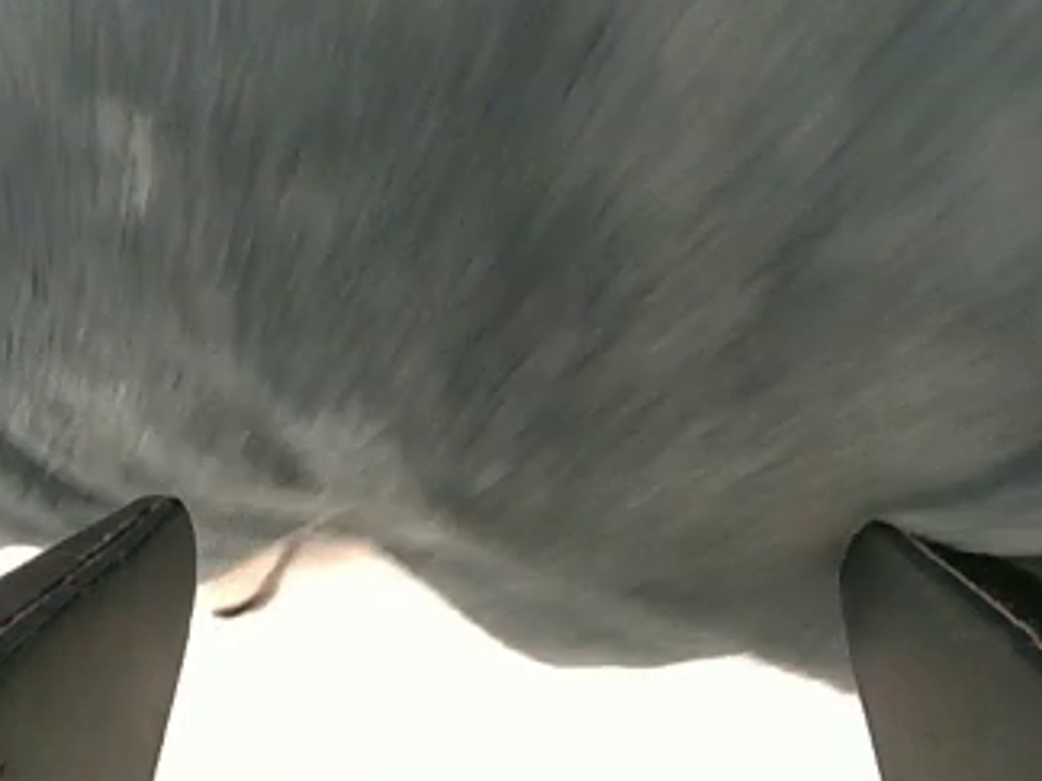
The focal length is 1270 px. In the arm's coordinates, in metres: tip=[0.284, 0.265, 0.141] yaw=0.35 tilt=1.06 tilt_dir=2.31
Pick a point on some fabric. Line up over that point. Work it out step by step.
Fabric: pixel (593, 98)
Spot straight below the gripper: (492, 508)
Error right in the image ≈ 0.039 m
Error up in the image ≈ 0.034 m
Image right, in the arm's axes = (cos(yaw), sin(yaw)) = (cos(0.35), sin(0.35)) = (0.939, 0.343)
Image up, in the arm's axes = (-sin(yaw), cos(yaw)) = (-0.343, 0.939)
Move = error right * image right + error up * image up = 0.039 * (0.939, 0.343) + 0.034 * (-0.343, 0.939) = (0.025, 0.045) m
Goal = tip + move = (0.284, 0.265) + (0.025, 0.045) = (0.309, 0.310) m
Length of the move = sqrt(0.025^2 + 0.045^2) = 0.051 m
Lined up before the move (within 0.02 m)? 0.051 >= 0.02, so no
